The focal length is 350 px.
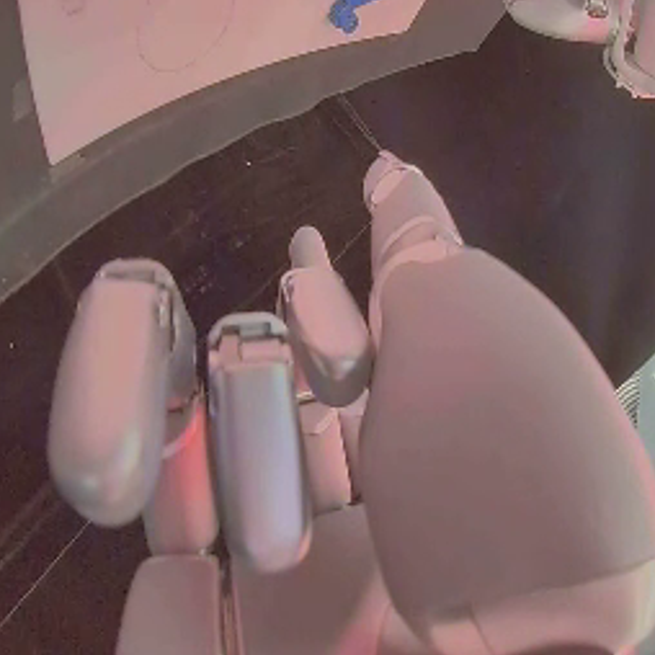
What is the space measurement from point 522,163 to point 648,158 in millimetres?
386

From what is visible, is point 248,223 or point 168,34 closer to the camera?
point 168,34

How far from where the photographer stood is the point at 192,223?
28.52 inches

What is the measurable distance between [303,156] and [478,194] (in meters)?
0.50

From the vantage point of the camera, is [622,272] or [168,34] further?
[622,272]

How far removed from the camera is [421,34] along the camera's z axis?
0.40m

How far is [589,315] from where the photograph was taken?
0.88 m

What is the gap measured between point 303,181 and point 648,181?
971 millimetres

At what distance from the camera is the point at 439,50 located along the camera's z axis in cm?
48.9

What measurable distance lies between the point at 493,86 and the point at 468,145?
157mm

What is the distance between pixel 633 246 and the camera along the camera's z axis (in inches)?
29.16

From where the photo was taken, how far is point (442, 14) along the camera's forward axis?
1.264 feet

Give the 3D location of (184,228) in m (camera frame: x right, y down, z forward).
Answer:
(-0.313, -0.163, 0.718)

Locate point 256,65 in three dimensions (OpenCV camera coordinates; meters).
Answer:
(-0.063, -0.162, 0.245)

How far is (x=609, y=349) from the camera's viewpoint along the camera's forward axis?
0.88m

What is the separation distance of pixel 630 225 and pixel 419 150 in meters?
0.67

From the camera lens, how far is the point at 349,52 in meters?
0.33

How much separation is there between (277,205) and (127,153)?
59.4 cm

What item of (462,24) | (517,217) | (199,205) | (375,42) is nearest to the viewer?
(375,42)

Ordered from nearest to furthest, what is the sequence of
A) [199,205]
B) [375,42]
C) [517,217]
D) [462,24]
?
1. [375,42]
2. [462,24]
3. [199,205]
4. [517,217]

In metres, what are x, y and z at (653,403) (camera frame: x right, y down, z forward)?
(1.946, 0.431, 1.476)

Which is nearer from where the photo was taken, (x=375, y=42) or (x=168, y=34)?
(x=168, y=34)

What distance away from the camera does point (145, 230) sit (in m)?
0.69
